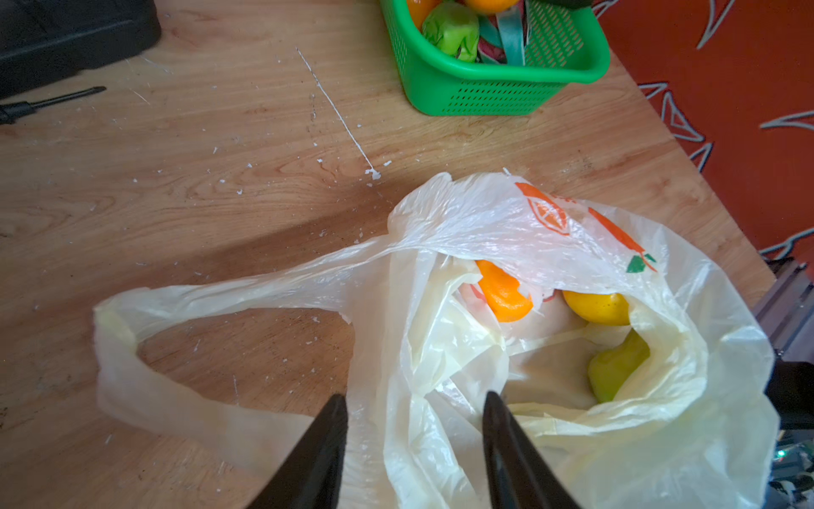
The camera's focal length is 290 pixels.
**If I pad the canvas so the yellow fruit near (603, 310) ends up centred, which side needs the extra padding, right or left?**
right

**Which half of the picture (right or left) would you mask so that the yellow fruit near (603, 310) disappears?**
right

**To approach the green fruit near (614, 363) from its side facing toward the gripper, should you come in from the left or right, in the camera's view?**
left

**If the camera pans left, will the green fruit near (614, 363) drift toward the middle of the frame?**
no

